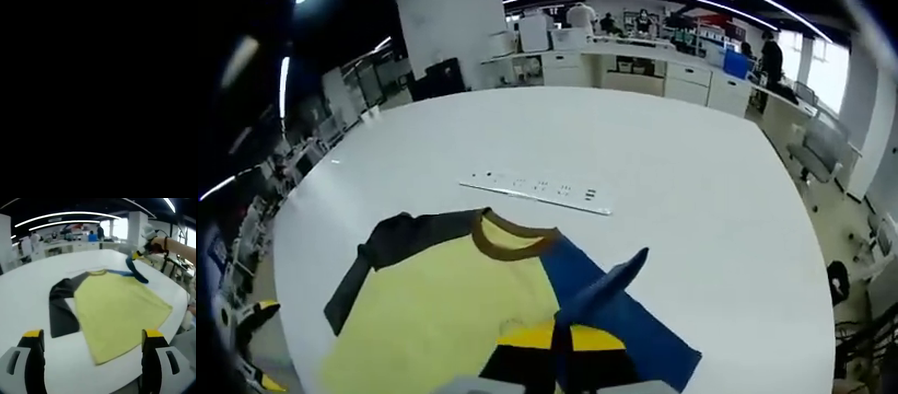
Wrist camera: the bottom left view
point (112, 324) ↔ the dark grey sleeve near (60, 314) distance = 164 millimeters
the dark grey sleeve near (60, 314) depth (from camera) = 253 millimeters
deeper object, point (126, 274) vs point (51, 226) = point (51, 226)
